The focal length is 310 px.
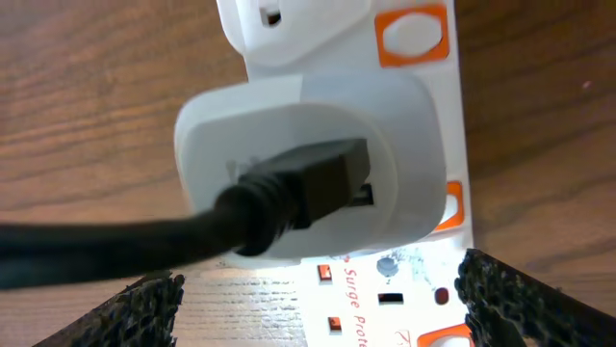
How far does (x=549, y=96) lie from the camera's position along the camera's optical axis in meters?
0.106

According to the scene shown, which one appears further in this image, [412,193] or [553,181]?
[553,181]

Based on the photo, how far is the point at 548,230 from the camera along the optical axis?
11.8 centimetres

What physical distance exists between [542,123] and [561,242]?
0.154 ft

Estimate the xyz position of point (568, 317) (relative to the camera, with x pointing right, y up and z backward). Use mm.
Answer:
(53, -29, -62)

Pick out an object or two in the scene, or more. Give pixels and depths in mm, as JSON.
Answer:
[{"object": "orange-ringed switch", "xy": [414, 34], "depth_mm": 89}, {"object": "white plug", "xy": [290, 126], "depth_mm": 68}]

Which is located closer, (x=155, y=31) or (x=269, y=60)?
(x=269, y=60)

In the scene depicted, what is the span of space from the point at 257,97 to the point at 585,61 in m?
0.109

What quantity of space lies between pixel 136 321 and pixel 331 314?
0.068 m

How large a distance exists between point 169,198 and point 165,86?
0.053m

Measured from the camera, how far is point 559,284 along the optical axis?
12.3cm

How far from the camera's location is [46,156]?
165mm

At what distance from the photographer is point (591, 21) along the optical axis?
0.324 feet

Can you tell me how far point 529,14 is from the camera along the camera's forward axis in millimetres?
102

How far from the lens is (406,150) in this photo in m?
0.066

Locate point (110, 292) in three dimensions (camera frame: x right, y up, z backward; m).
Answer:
(-0.113, -0.070, -0.179)

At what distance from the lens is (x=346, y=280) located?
0.372 ft
